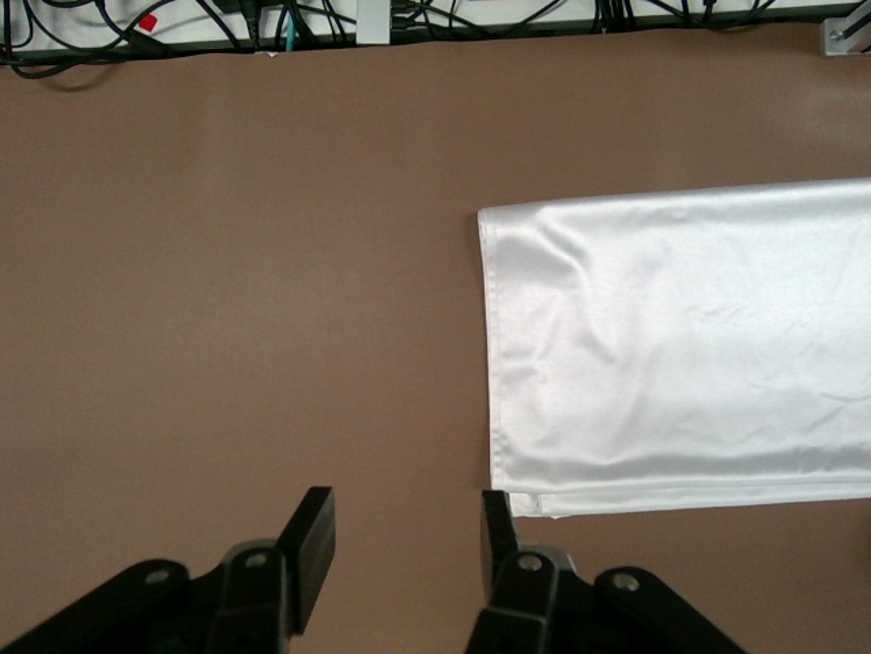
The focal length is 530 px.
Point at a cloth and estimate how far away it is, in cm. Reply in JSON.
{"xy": [678, 337], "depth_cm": 59.0}
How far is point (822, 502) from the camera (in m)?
0.59
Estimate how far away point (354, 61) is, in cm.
60.6
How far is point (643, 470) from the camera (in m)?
0.58
